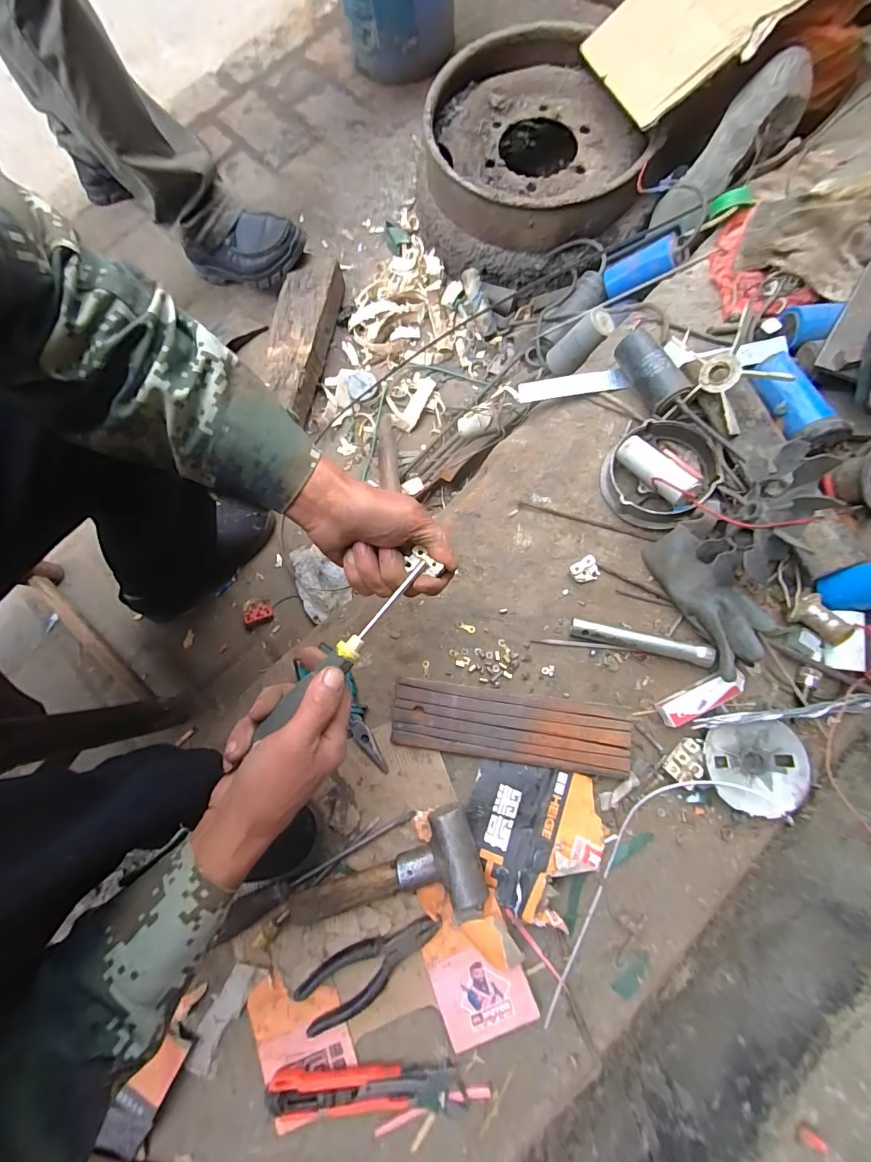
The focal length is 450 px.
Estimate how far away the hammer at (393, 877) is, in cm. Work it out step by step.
Opposite edges: (287, 905), (482, 863)
Physical size across the line of sight ≈ 20.6 cm
Size in pixels = √((482 − 287)² + (905 − 863)²) = 199 px
Distance = focal length × physical size ÷ size in pixels = 450 × 20.6 ÷ 199 = 46.6 cm
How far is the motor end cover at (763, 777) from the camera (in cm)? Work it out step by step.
Opposite edges: (706, 770), (811, 770)
Physical size across the line of sight ≈ 11.1 cm
Size in pixels = 811 − 706 = 105 px
Distance = focal length × physical size ÷ size in pixels = 450 × 11.1 ÷ 105 = 47.6 cm
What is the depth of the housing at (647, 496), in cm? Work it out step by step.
Opposite edges: (599, 475), (723, 475)
Physical size across the line of sight ≈ 15.0 cm
Size in pixels = 723 − 599 = 124 px
Distance = focal length × physical size ÷ size in pixels = 450 × 15.0 ÷ 124 = 54.4 cm
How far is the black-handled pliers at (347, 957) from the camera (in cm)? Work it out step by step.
Opposite edges: (300, 999), (426, 916)
Physical size across the line of sight ≈ 15.4 cm
Size in pixels = √((426 − 300)² + (999 − 916)²) = 151 px
Distance = focal length × physical size ÷ size in pixels = 450 × 15.4 ÷ 151 = 45.9 cm
